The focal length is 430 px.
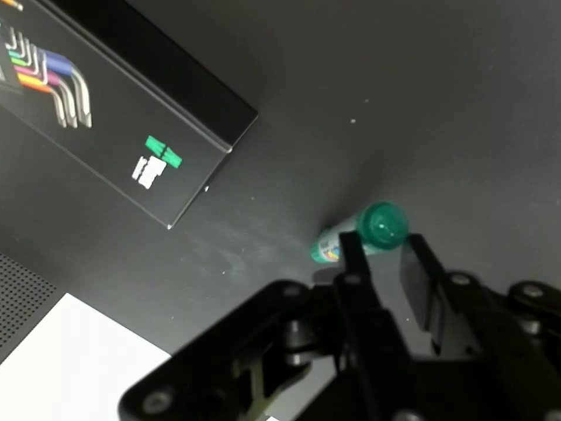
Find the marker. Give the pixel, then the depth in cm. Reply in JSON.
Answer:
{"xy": [384, 222], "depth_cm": 16.1}

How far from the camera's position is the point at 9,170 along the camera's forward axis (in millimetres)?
400

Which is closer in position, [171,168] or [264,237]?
[171,168]

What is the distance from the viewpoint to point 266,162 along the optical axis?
0.828 ft

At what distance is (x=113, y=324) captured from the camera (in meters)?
0.973

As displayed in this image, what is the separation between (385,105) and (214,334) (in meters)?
0.135

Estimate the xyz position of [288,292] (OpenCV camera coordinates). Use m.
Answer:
(0.002, 0.023, 0.119)

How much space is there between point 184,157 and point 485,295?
0.527 feet

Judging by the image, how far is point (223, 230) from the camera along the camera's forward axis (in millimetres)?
320

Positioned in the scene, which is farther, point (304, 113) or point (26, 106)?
point (26, 106)

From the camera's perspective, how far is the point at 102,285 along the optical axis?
50.7cm

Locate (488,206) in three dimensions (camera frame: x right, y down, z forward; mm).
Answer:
(103, -2, 207)

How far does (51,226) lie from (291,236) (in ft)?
0.945

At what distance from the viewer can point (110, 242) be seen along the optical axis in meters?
0.417

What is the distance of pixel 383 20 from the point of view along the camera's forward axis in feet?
0.555

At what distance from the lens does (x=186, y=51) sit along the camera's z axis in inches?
8.72

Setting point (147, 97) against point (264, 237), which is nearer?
point (147, 97)

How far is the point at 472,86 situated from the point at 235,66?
0.367 ft
